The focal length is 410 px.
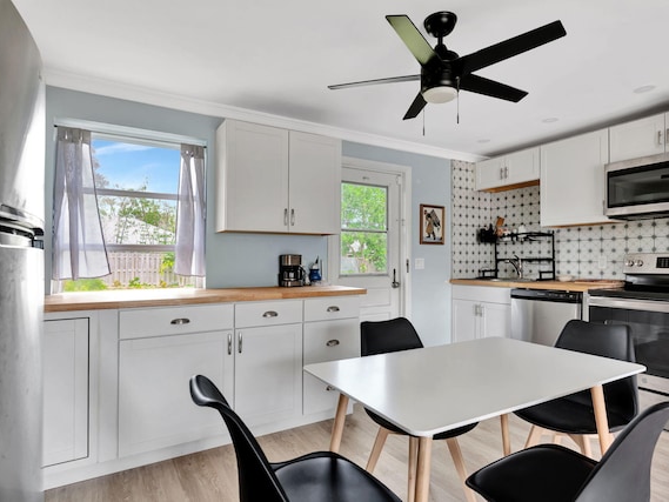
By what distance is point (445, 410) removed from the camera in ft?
4.04

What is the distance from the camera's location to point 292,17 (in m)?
2.01

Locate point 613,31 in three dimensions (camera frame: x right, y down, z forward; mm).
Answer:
(1434, -1131, 2040)

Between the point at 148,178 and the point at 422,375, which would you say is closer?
the point at 422,375

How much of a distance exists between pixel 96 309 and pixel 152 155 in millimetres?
1357

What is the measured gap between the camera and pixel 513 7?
188cm

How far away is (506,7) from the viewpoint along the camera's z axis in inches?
73.9

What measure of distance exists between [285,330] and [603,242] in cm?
302

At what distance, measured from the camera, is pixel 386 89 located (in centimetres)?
281

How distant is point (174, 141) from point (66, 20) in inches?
43.2

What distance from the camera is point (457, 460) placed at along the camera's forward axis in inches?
71.6

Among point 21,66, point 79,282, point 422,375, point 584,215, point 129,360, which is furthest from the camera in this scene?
point 584,215

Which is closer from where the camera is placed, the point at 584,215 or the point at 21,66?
the point at 21,66

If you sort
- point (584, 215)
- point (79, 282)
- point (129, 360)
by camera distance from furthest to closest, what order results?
1. point (584, 215)
2. point (79, 282)
3. point (129, 360)

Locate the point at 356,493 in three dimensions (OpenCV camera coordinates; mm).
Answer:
(71, 754, 1265)

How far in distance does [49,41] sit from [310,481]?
2.58 m

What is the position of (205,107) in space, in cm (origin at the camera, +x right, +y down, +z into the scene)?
(-97, -108, 311)

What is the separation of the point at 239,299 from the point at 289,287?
0.68 m

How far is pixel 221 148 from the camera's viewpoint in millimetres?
3035

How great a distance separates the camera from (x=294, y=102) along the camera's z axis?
3.09 meters

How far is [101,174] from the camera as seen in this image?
2.93 m

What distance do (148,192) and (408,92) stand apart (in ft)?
6.68

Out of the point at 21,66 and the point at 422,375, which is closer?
the point at 21,66
